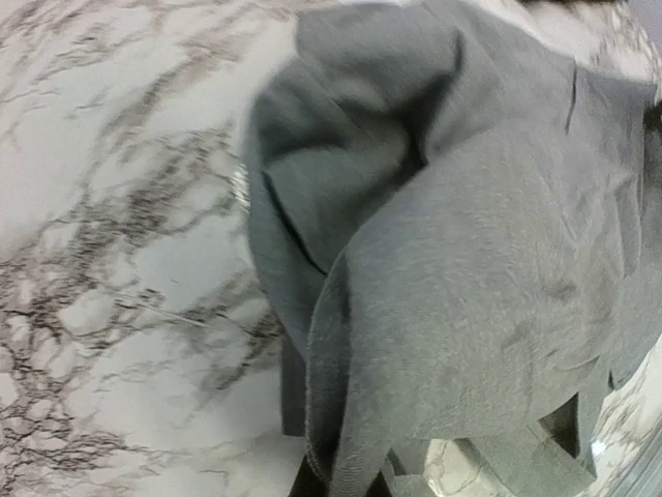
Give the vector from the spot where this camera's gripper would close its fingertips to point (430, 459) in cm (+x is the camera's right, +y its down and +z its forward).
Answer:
(5.6, 7.1, 9.0)

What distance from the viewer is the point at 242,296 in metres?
0.176

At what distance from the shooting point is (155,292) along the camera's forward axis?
16.7 cm

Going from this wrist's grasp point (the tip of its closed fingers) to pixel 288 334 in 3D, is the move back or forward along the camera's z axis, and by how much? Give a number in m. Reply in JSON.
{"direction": "forward", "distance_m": 0.083}

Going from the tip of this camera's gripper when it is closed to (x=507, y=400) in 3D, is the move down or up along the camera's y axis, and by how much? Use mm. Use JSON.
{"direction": "down", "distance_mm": 29}

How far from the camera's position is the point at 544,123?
20.6 centimetres

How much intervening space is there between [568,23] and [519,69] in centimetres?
16.1

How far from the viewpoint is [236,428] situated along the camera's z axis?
16.7 cm

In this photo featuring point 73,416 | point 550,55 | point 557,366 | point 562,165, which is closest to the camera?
point 73,416

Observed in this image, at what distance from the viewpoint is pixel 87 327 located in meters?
0.157

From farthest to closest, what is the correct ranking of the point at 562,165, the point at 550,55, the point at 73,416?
the point at 550,55 > the point at 562,165 > the point at 73,416

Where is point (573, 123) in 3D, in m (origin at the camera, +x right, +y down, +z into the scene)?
(0.184, -0.102, 0.216)

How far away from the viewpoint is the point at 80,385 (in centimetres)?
15.3

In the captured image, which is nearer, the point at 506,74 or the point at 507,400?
the point at 507,400

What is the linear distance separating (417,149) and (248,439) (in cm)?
18.4

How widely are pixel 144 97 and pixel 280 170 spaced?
0.340ft

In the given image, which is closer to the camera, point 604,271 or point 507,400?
point 507,400

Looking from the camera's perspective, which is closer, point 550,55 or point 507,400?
point 507,400

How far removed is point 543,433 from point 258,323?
19.9cm

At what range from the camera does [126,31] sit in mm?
176

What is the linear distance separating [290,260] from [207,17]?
0.581ft

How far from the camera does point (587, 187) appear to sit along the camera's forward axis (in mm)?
206

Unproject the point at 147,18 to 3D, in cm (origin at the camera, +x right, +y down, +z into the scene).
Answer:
(-13.3, -16.5, 18.0)

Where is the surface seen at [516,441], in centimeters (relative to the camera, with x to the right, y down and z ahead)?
(11.4, 11.9, 18.1)

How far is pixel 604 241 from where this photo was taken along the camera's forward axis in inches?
8.00

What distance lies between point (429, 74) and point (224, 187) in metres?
0.133

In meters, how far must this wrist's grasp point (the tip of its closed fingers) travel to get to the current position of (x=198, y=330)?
0.107
